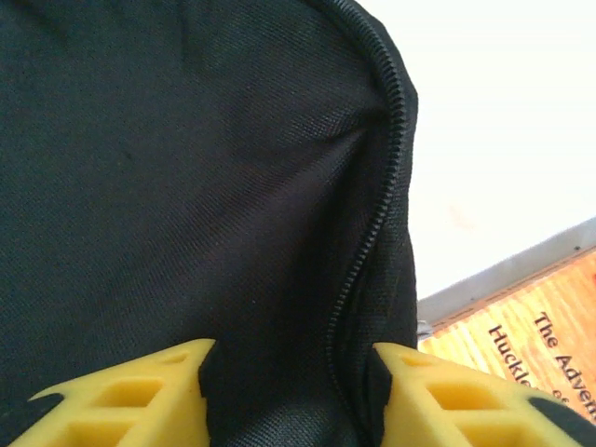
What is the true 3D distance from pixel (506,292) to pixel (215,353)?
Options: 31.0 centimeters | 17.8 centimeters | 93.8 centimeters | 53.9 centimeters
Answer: 17.8 centimeters
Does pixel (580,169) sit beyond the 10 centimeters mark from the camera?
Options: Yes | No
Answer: Yes
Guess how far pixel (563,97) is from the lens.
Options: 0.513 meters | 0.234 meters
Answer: 0.234 meters
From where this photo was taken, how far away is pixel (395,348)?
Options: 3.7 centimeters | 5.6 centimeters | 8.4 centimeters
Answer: 8.4 centimeters
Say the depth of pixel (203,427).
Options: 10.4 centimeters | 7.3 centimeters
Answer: 7.3 centimeters
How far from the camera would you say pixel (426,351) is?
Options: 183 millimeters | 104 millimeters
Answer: 183 millimeters
